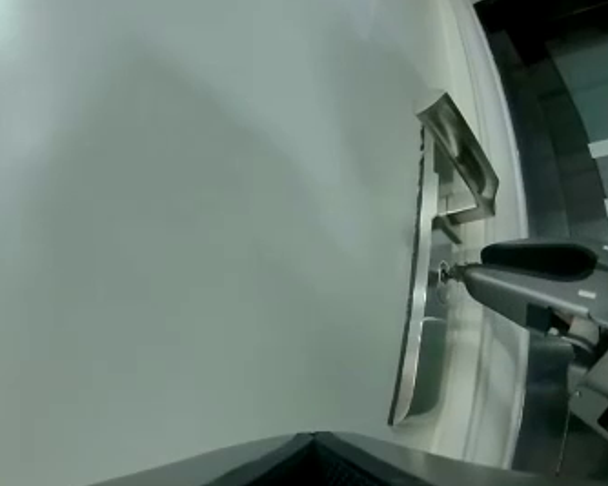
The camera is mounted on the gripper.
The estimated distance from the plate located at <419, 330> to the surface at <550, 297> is 9.9 cm.
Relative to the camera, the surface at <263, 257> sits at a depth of 14.2 cm.
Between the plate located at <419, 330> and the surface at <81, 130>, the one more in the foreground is the surface at <81, 130>.
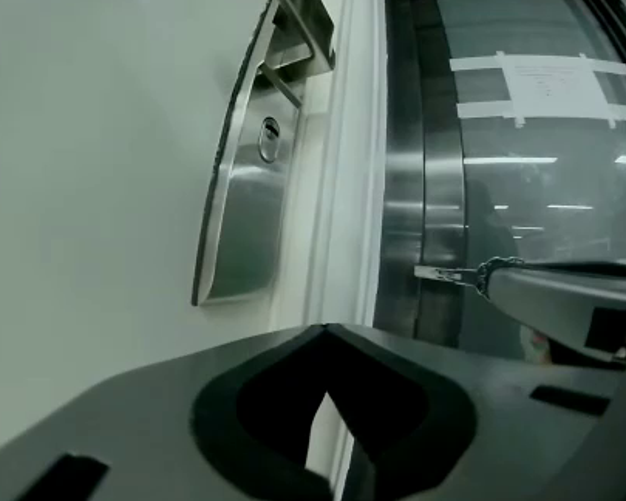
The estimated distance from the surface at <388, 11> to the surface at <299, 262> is 83.1 cm.
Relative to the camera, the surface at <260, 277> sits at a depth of 18.2 cm.
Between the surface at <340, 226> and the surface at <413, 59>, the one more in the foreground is the surface at <340, 226>.
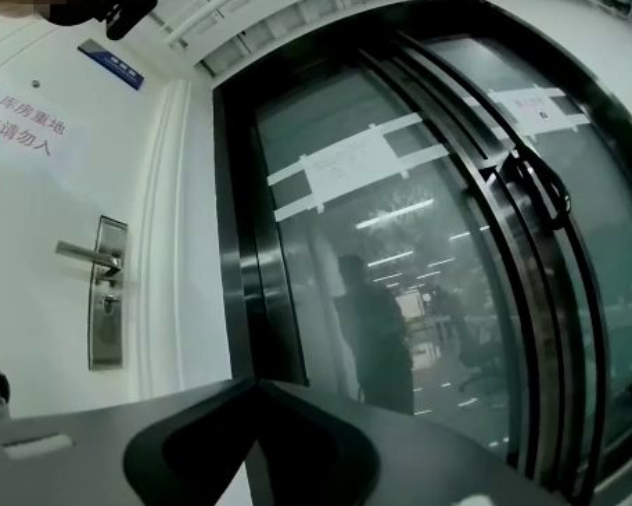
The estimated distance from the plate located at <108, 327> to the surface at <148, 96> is 84.4 cm.
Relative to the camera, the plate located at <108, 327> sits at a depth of 25.5 cm.
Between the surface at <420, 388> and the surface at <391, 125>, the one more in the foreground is the surface at <420, 388>.
